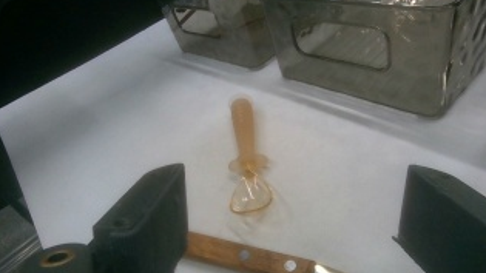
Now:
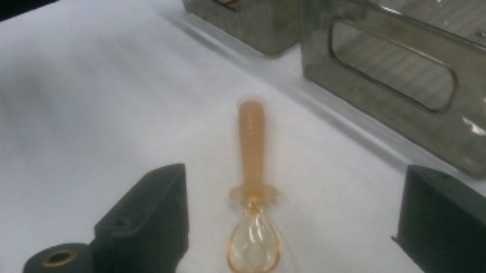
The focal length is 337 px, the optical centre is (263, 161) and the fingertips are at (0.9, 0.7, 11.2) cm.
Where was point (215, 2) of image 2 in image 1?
[203, 36]
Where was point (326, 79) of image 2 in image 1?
[301, 74]
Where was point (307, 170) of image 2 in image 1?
[292, 140]
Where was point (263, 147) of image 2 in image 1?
[253, 130]
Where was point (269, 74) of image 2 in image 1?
[254, 82]
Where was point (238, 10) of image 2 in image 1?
[221, 37]
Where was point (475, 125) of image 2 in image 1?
[415, 71]
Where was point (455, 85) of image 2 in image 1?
[389, 42]
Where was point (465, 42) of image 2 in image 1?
[386, 7]
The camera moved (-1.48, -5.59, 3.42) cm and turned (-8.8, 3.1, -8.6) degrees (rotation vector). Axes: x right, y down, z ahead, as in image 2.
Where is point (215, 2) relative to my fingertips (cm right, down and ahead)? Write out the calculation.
Match in image 1: (203, 36)
Lens distortion: small
With the camera's turn undone = (203, 36) rotated by (8.8, -3.1, 8.6) degrees = (204, -38)
Shift in y = -38 - 2 = -40 px
Pixels from centre = -38 - 161 = -199 px
Depth = (focal length * move down - pixels from centre * move ahead) / shift = (337 * (-5.59) - (-199) * 3.42) / (-40) = (-1883.83 - (-680.58)) / (-40) = -1203.25 / (-40) = 30.1 cm
Right of the camera = (x - centre x) * depth / focal length = (215 - 263) * 30.1 / 337 = -4.3 cm
Down from the camera = (y - centre y) * depth / focal length = (2 - 161) * 30.1 / 337 = -14.2 cm
From the fingertips = (right, down, depth) - fingertips = (-4.3, -14.2, 30.1) - (0.9, 0.7, 11.2) = (-5.2, -14.9, 18.9) cm
If I closed now, would that point be between the fingertips? no
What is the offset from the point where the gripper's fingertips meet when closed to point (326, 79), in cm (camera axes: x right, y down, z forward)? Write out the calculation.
Match in image 1: (301, 74)
Lens distortion: small
With the camera's turn undone = (301, 74) rotated by (8.8, -3.1, 8.6) degrees = (301, 23)
Shift in y = 23 - 79 = -56 px
Pixels from centre = 23 - 161 = -138 px
Depth = (focal length * move down - pixels from centre * move ahead) / shift = (337 * (-5.59) - (-138) * 3.42) / (-56) = (-1883.83 - (-471.96)) / (-56) = -1411.87 / (-56) = 25.2 cm
Right of the camera = (x - centre x) * depth / focal length = (326 - 263) * 25.2 / 337 = 4.7 cm
Down from the camera = (y - centre y) * depth / focal length = (79 - 161) * 25.2 / 337 = -6.1 cm
From the fingertips = (right, down, depth) - fingertips = (4.7, -6.1, 25.2) - (0.9, 0.7, 11.2) = (3.8, -6.8, 14.0) cm
If I closed now, would that point be between the fingertips? no
